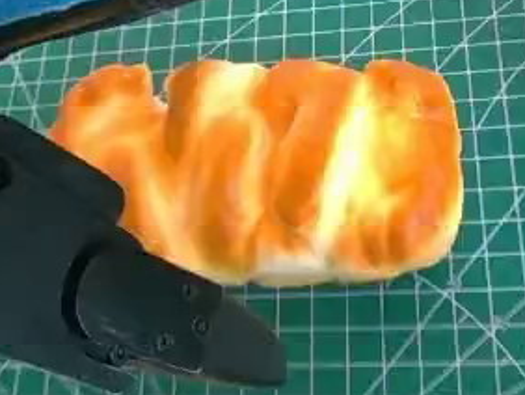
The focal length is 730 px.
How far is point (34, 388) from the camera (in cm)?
21.2
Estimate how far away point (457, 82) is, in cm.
22.7
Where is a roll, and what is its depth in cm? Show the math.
Location: (280, 168)
Edge pixels: (256, 64), (256, 284)
Size in the image = 284 − 64 = 220 px
Physical size ≈ 5.3 cm
Distance from the camera = focal length × physical size ÷ size in the image = 730 × 5.3 ÷ 220 = 17.6 cm
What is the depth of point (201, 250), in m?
0.169
